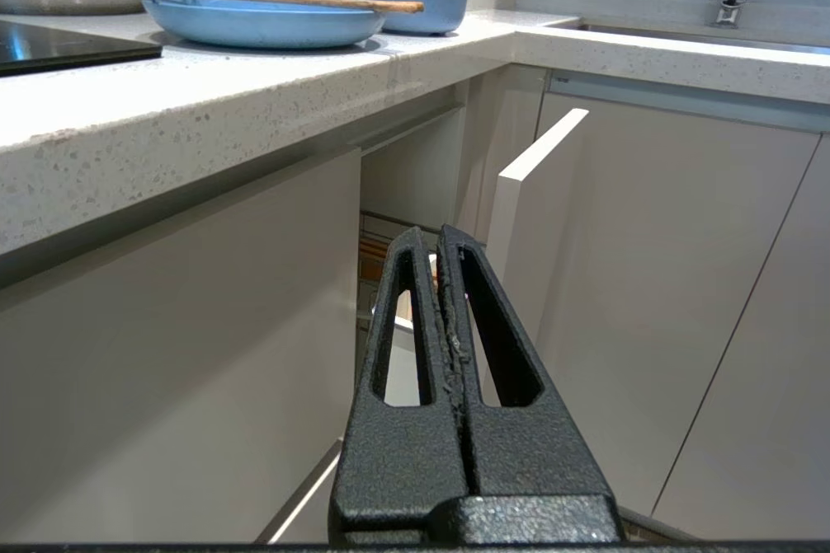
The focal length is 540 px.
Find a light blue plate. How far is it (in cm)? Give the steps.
Location: (231, 22)
Edge pixels: (260, 48), (264, 2)
Span in the image = √((264 − 260)² + (48 − 2)²) = 46 px
True span ≈ 3.1 cm
Depth = focal length × true span / span in the image = 540 × 3.1 / 46 = 36.4 cm
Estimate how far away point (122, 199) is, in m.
0.24
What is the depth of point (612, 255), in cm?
76.9
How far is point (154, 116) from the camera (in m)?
0.24
